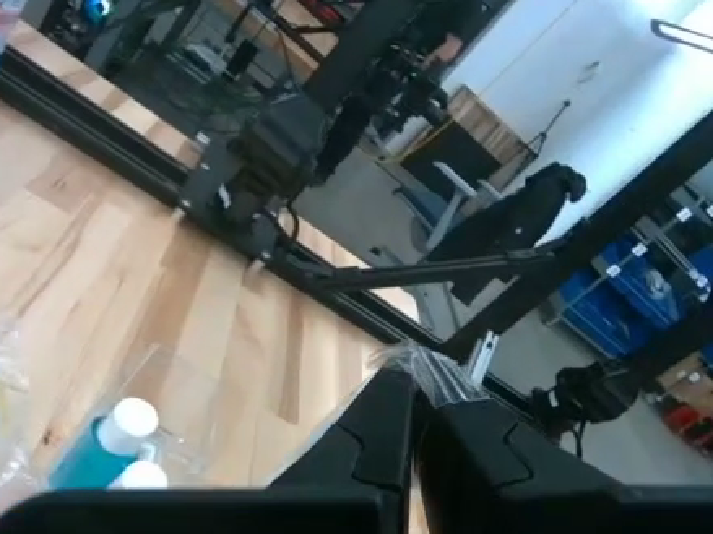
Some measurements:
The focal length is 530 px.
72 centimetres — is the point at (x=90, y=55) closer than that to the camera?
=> No
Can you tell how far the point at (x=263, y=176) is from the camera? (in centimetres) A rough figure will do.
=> It's about 58 centimetres away.
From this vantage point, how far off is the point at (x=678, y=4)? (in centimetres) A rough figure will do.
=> 401 centimetres, roughly.
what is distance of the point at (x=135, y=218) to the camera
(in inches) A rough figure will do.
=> That's 21 inches.
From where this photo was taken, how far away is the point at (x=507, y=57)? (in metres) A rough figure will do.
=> The point at (x=507, y=57) sits about 4.44 metres away.
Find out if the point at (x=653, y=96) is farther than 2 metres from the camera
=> Yes
